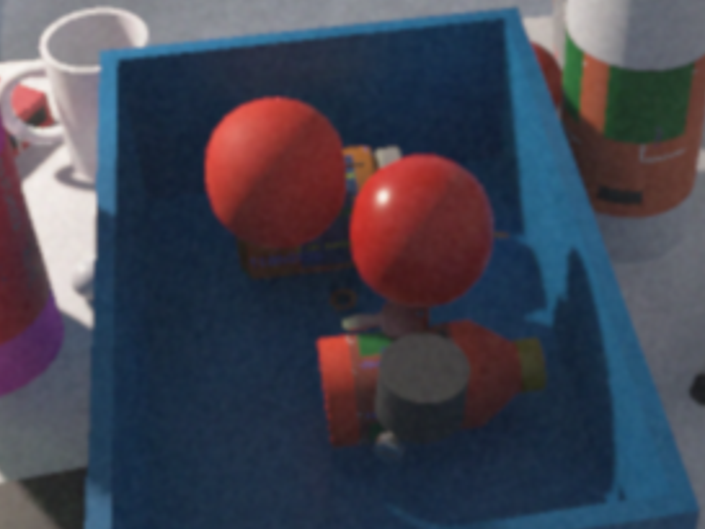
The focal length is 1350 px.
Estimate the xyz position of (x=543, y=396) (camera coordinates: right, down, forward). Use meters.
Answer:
(0.110, 0.075, 0.774)

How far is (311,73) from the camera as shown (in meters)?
0.850

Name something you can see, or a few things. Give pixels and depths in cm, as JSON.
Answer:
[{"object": "block", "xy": [29, 519], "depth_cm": 71.9}, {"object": "bottle", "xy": [646, 16], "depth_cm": 71.0}]

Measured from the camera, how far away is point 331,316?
827mm

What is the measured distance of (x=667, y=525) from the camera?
1.914ft

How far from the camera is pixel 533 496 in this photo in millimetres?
728

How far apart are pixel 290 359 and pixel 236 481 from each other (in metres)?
0.088

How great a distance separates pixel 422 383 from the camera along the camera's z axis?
66.9 centimetres

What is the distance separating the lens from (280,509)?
2.406 ft

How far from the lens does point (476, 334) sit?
2.405ft

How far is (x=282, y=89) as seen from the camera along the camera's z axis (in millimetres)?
856

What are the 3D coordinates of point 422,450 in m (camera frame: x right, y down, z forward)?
(0.039, 0.102, 0.754)
